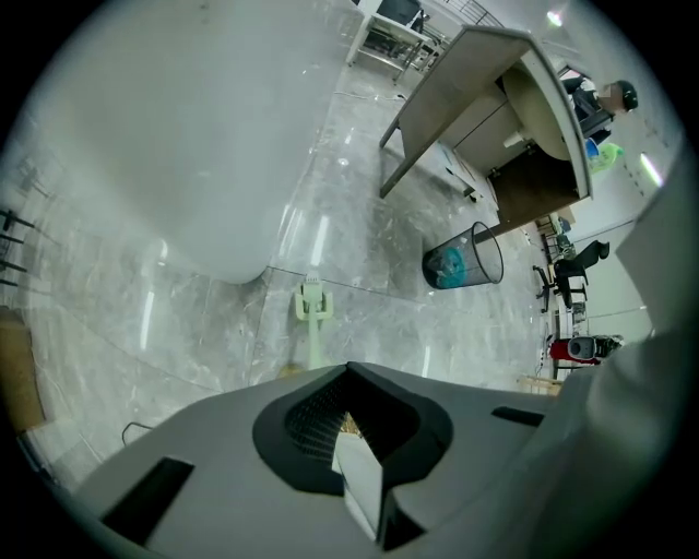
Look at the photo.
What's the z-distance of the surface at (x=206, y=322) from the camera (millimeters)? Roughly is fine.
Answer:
The camera is 386 mm from the surface at (x=206, y=322).
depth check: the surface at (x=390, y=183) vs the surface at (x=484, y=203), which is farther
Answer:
The surface at (x=484, y=203) is more distant.
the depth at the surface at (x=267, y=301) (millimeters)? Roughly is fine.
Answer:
462 mm.
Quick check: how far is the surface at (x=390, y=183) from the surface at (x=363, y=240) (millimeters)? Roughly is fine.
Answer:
About 271 mm apart.
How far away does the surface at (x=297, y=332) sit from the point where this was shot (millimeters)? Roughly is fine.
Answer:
That's 477 mm.
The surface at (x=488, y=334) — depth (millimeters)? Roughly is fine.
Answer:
Maybe 830 mm.
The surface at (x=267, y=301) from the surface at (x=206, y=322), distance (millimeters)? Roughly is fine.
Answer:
Around 194 mm.
